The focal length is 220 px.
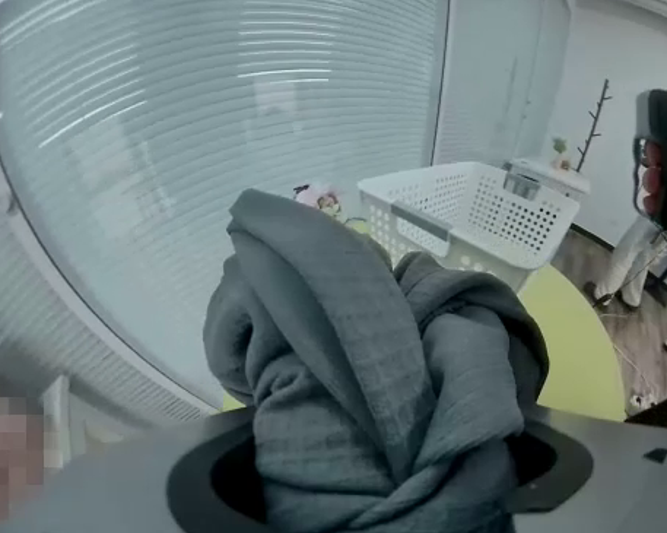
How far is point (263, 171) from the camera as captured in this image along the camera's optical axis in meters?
0.498

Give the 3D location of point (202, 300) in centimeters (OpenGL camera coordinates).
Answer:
(-33.4, -7.7, -53.7)

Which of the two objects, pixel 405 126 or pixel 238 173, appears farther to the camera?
pixel 405 126

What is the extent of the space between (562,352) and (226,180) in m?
0.760

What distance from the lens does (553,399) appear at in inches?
7.80

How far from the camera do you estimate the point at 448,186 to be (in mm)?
433

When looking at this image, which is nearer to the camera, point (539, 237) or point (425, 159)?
point (539, 237)

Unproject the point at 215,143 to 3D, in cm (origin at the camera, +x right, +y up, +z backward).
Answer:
(-24.1, 24.3, -41.1)

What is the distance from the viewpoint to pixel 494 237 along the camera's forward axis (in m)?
0.455

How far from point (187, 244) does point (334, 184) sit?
0.402 metres

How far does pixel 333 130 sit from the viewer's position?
541 millimetres

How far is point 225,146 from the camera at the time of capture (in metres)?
0.424

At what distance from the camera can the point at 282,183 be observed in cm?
53.9

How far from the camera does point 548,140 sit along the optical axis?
1.545 meters

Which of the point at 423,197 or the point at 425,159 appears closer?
the point at 423,197

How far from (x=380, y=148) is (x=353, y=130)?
0.393 feet

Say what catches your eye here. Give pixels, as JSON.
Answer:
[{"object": "grey cloth", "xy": [378, 413]}]

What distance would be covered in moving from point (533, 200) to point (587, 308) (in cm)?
29.9
